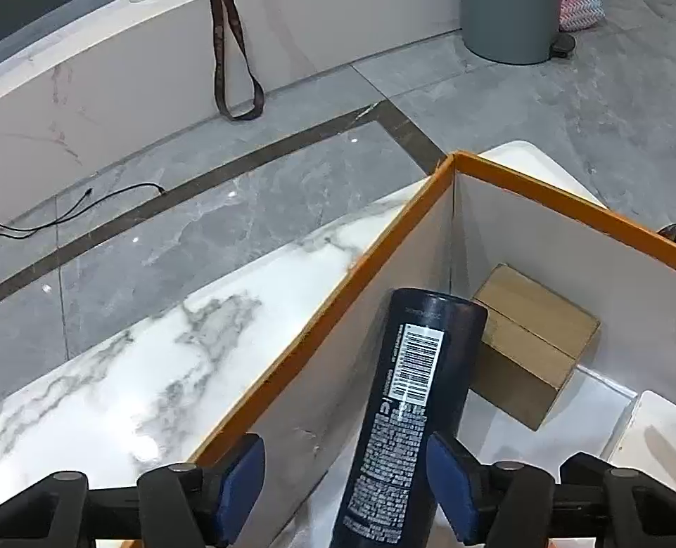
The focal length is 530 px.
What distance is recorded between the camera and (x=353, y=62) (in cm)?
123.3

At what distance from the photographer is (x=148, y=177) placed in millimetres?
1095

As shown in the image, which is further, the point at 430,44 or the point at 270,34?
the point at 430,44

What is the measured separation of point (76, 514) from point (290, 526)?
0.184 metres

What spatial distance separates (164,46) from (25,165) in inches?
16.31

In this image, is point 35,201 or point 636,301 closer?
point 636,301

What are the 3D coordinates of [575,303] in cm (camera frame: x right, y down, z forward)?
(11.1, 1.2, 22.8)

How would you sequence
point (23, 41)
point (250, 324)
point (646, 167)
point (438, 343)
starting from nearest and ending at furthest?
point (438, 343) → point (250, 324) → point (646, 167) → point (23, 41)

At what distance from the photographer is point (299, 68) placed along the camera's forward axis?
1182 mm

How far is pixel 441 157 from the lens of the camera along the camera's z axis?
97.9 centimetres

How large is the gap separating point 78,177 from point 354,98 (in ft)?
2.190

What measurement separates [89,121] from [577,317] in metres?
1.118

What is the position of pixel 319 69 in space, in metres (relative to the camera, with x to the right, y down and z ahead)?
(-0.047, -0.500, 1.207)

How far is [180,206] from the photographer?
1015 mm

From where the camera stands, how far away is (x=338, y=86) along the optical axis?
46.35 inches

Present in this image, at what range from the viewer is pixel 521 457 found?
0.241 metres

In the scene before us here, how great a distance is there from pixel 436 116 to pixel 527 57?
323 mm

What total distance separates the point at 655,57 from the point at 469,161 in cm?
132.1

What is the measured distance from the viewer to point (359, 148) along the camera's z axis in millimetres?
1028

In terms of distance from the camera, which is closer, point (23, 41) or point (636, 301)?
point (636, 301)

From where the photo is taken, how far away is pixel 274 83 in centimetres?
118.4

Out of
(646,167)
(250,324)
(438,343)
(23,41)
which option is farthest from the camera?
(23,41)

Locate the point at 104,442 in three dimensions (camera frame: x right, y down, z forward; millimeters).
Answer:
(-144, 101, 286)
